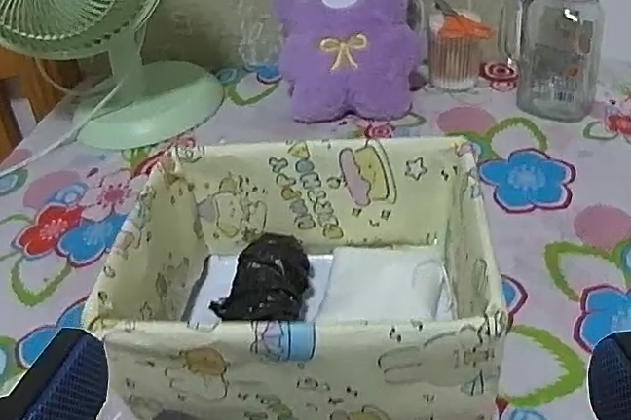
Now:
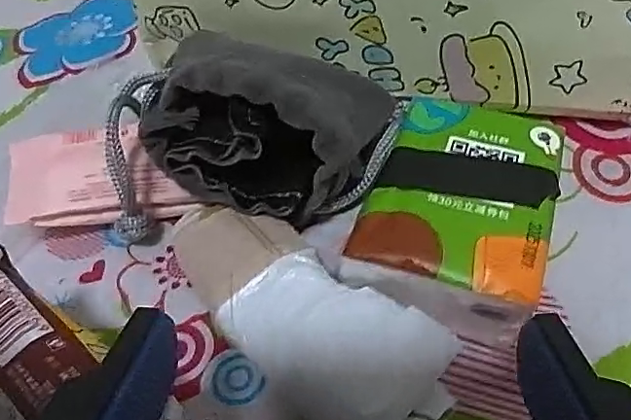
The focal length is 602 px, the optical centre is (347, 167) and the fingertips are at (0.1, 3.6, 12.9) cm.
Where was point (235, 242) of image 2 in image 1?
out of view
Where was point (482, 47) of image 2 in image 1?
[358, 416]
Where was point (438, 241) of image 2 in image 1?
out of view
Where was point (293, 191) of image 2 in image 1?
out of view
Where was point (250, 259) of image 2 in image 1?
out of view
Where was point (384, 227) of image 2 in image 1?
out of view
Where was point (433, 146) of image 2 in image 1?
out of view
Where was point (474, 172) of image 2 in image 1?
out of view
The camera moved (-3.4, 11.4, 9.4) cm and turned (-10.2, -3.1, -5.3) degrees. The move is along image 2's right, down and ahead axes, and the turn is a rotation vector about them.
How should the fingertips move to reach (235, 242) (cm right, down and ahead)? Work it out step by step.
In image 1: out of view, so can't triangulate
Estimated depth ≈ 16.8 cm
Right of the camera = (x - centre x) × depth / focal length = (235 - 347) × 16.8 / 602 = -3.1 cm
Down from the camera = (y - centre y) × depth / focal length = (242 - 167) × 16.8 / 602 = 2.1 cm
From the fingertips = (right, down, depth) - fingertips = (-3.1, 2.1, 16.8) - (0.1, 3.6, 12.9) = (-3.2, -1.5, 3.9) cm
Between the fingers? no
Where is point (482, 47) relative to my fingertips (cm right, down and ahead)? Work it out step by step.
In image 1: (358, 416)
Lens distortion: too large to triangulate
Estimated depth ≈ 20.1 cm
Right of the camera ≈ 4.7 cm
Down from the camera ≈ -4.1 cm
From the fingertips = (right, down, depth) - fingertips = (4.7, -4.1, 20.1) - (0.1, 3.6, 12.9) = (4.6, -7.7, 7.2) cm
Between the fingers? no
